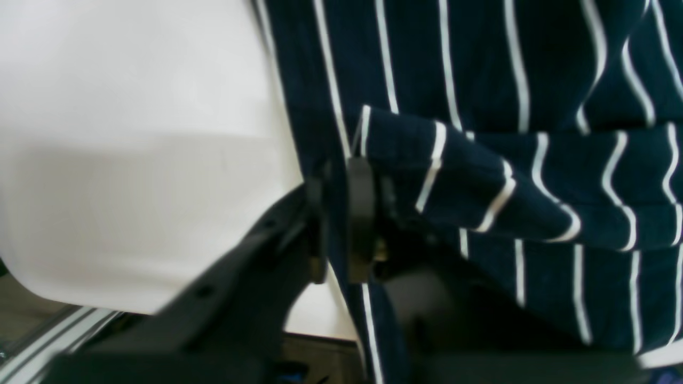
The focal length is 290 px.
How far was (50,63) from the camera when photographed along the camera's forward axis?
0.167 meters

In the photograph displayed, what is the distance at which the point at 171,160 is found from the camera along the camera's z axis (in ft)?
0.571

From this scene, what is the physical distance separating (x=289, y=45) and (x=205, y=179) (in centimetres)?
9.2

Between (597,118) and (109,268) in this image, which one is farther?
(109,268)

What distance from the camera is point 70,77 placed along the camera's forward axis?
0.168 metres

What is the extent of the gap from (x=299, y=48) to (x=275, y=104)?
0.031m

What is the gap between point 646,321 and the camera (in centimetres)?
16.0

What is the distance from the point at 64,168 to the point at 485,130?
25.6 cm

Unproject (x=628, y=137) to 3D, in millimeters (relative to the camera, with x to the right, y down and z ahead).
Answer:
(136, -28, 138)

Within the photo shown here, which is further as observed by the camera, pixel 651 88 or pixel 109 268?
pixel 109 268

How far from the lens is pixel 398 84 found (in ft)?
0.493

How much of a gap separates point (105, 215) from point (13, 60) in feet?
0.347

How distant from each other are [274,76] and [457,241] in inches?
5.22

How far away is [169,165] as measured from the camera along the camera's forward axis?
0.574 feet

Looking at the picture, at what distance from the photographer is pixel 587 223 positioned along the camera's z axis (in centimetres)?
14.8

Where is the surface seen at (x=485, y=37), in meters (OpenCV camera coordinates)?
(0.066, -0.076, 0.138)

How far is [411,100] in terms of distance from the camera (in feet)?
0.497

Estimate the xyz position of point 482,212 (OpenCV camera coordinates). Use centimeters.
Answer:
(7.1, 0.9, 15.2)

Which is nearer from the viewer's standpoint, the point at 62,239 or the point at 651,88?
the point at 651,88

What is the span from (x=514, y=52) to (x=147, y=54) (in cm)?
19.3

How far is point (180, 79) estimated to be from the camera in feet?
0.532
